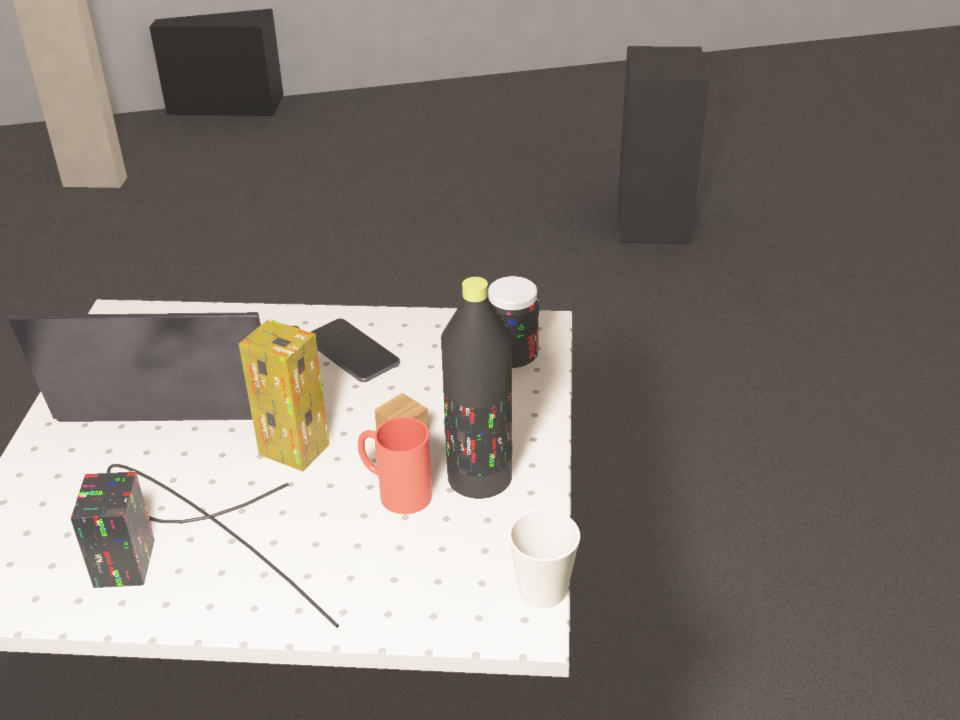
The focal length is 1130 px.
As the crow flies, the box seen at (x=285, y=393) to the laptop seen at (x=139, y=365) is 0.23 m.
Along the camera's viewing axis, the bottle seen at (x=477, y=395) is 1.39 m out.
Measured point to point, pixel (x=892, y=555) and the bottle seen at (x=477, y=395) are 1.55 m apart.
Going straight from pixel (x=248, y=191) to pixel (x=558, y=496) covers 2.77 m.
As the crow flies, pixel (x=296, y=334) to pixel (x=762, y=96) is 3.53 m.
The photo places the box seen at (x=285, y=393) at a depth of 1.47 m.
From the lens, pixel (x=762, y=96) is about 4.56 m away.
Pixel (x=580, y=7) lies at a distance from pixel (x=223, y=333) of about 3.58 m.
